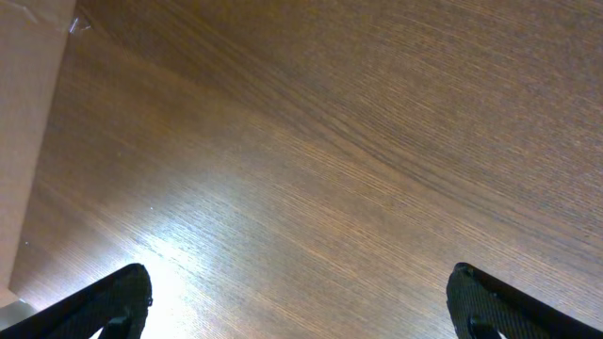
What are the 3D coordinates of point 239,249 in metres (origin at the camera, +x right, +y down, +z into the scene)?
(-0.066, 0.083, 0.322)

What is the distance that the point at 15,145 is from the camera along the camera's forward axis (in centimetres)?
37.5

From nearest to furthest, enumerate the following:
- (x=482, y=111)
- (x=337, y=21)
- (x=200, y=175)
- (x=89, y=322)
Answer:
(x=89, y=322)
(x=482, y=111)
(x=337, y=21)
(x=200, y=175)

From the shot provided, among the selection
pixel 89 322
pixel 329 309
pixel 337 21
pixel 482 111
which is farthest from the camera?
pixel 329 309

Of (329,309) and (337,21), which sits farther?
(329,309)

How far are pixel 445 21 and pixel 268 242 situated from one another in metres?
0.254

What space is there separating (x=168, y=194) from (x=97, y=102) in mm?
137

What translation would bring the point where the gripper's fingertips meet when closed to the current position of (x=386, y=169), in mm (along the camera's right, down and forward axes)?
(75, -35, 176)

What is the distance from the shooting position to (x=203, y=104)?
0.313 meters

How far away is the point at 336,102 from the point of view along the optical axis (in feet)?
0.906

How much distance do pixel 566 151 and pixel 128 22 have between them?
0.427 meters

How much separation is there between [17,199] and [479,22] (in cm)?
56.2

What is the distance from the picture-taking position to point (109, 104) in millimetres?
345

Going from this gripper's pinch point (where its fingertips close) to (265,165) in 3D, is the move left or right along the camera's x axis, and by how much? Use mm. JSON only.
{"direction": "left", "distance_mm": 36}

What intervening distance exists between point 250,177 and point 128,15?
22.0 centimetres

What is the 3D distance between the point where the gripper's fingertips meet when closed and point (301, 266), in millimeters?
218

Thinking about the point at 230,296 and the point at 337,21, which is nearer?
the point at 337,21

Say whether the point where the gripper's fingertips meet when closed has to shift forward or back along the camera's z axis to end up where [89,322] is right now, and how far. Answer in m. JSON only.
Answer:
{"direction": "back", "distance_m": 0.026}

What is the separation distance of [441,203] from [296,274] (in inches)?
6.05

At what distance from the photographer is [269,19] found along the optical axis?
0.284m

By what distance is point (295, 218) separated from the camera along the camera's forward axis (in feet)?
0.986

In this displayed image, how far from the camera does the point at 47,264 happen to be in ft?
1.328

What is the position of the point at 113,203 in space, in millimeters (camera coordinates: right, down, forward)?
(-225, 40, 361)

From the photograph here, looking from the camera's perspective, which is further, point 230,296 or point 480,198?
point 230,296

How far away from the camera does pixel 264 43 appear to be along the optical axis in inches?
11.34

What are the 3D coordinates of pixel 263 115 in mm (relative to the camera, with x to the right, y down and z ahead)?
(-38, -53, 297)

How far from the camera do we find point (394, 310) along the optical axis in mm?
285
